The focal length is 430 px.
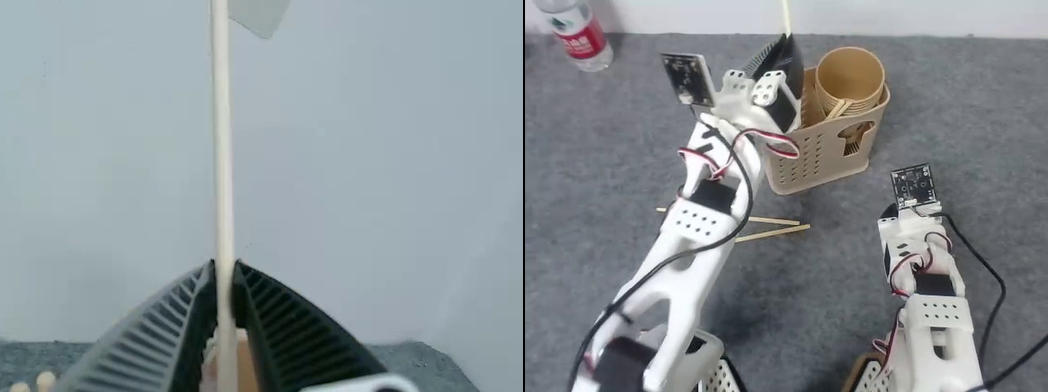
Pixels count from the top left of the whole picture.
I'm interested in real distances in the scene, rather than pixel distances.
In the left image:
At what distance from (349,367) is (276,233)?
0.458 metres

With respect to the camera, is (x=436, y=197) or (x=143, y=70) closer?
(x=143, y=70)

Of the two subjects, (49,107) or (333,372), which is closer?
(333,372)

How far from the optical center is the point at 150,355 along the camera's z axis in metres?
0.089

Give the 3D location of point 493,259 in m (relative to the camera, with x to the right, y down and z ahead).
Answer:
(0.363, 0.100, 0.675)

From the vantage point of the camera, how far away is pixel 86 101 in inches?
16.83

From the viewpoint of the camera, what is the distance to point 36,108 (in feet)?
1.368

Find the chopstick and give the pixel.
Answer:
(219,158)

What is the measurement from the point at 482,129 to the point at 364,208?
0.637ft

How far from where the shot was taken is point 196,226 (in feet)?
1.667

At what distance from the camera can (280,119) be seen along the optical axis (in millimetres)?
487

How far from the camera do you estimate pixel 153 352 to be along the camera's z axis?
0.090 metres

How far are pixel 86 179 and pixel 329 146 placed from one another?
274mm

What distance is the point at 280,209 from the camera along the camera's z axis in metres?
0.529

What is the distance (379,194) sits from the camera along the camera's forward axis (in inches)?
21.94

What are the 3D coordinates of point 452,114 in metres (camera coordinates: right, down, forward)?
(0.244, -0.104, 0.551)

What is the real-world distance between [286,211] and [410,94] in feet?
0.672

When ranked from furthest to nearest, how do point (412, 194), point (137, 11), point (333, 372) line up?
point (412, 194) > point (137, 11) > point (333, 372)
